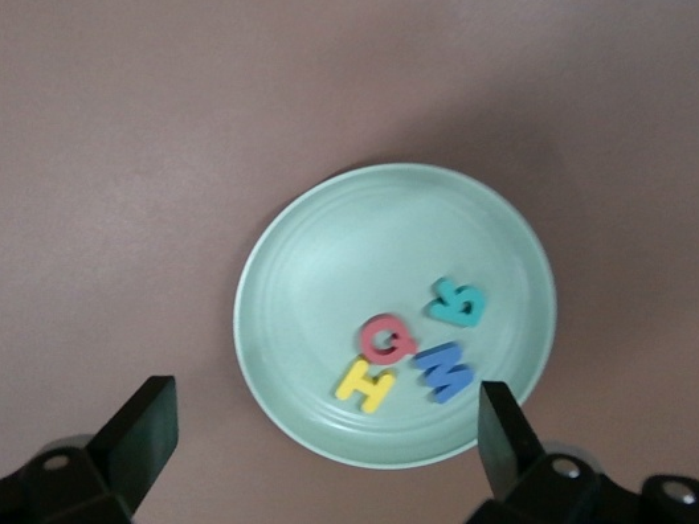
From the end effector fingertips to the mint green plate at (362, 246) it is 0.172m.
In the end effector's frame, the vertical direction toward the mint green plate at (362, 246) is up.
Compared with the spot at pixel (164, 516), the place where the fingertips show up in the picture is higher.
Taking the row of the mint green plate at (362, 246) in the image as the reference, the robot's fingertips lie below it.
